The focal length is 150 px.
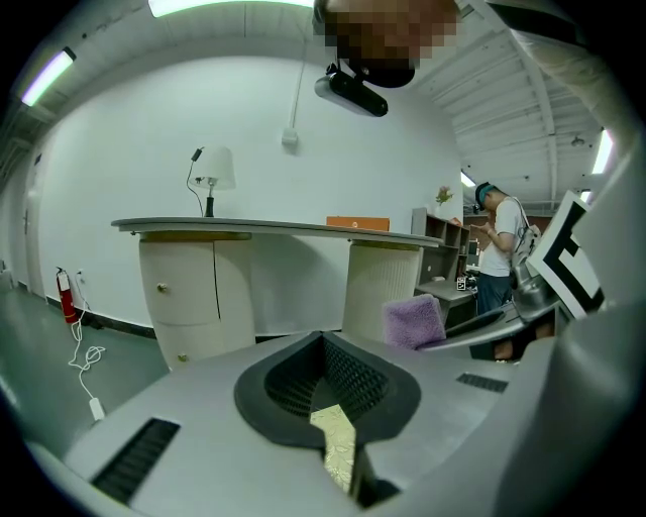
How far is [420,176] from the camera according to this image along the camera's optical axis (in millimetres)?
1094

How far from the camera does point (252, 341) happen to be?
21.20 inches

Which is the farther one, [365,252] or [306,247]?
[306,247]

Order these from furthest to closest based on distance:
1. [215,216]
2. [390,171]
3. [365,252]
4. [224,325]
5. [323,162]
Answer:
1. [390,171]
2. [323,162]
3. [215,216]
4. [365,252]
5. [224,325]

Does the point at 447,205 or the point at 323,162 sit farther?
the point at 447,205

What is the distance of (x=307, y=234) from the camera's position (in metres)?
0.368

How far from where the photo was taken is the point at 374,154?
3.116ft

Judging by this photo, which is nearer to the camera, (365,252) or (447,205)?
(365,252)

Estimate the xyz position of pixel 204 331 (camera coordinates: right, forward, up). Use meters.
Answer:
(-0.327, 0.346, -0.208)

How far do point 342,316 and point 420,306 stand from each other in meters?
0.994

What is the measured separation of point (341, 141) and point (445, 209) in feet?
3.938

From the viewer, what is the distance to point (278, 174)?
0.801m

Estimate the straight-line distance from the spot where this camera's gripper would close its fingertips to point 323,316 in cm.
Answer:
94.9

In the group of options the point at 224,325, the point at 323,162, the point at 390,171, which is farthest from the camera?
the point at 390,171

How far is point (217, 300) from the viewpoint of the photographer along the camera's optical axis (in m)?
0.371

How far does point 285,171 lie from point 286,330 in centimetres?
99.2

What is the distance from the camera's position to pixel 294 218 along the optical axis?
866 mm

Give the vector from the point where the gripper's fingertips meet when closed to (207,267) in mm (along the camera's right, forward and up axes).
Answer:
(-300, 232, 31)

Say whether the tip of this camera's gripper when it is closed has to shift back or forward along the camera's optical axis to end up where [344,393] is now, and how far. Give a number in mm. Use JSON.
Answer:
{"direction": "back", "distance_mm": 41}

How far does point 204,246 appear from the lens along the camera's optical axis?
33.2 centimetres

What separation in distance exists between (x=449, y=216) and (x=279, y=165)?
1642mm

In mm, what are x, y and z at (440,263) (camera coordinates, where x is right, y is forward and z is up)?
(1184, 1280, -47)

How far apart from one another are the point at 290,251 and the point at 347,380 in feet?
2.721

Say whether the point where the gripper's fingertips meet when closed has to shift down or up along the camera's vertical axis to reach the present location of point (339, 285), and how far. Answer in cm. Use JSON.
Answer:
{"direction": "down", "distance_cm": 12.6}

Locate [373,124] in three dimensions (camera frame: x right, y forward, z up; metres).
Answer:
(0.411, 0.916, 1.027)

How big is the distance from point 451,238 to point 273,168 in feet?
5.373

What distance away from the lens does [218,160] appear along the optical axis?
517 millimetres
